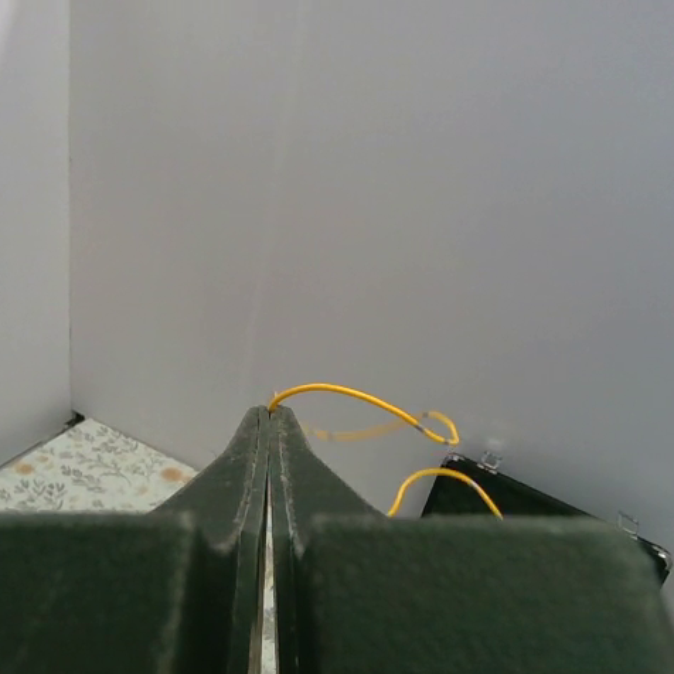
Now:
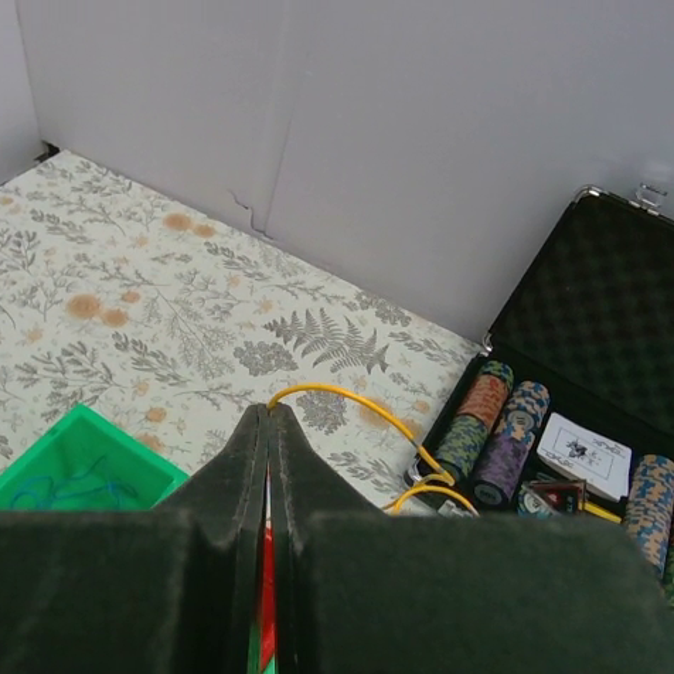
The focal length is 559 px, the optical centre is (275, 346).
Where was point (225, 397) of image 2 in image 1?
hidden
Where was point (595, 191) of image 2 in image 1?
[456, 458]
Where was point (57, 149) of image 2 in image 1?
[83, 417]
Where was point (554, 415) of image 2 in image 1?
hidden
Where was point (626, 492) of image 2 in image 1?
out of view
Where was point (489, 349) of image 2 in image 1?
hidden
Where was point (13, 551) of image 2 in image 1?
on the gripper
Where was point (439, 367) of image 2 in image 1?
hidden
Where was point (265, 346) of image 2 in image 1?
hidden
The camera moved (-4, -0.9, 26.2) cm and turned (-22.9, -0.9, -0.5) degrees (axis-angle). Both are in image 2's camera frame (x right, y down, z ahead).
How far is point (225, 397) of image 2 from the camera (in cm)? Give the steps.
In image 1: hidden, so can't triangulate
Depth ≈ 59.9 cm
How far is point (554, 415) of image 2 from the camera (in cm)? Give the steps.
In image 1: hidden, so can't triangulate
Depth ≈ 61.6 cm
